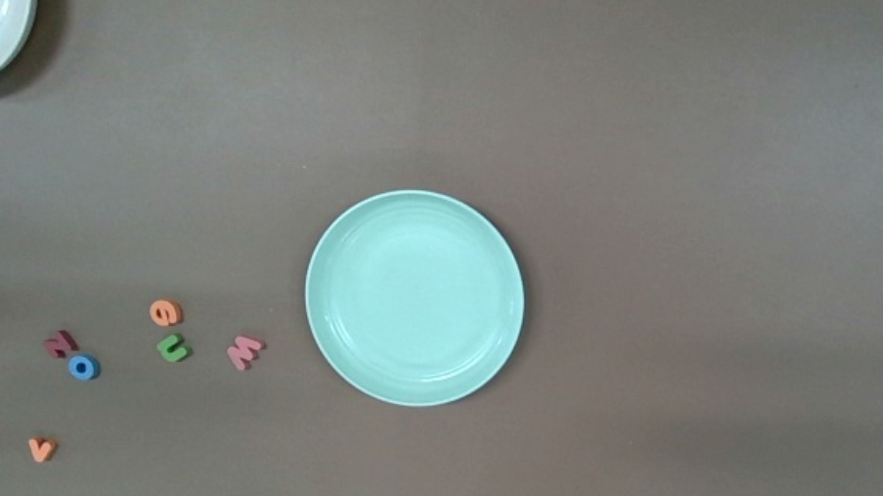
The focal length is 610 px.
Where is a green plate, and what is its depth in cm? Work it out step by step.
Location: (414, 298)
Opposite edges: (304, 298), (524, 298)
Apparent size = 524 - 304 = 220 px
Real size ~ 20.1 cm
Distance = focal length * real size / apparent size = 610 * 20.1 / 220 = 55.7 cm
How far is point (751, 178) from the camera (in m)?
0.532
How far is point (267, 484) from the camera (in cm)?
62.2
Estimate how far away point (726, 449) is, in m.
0.586
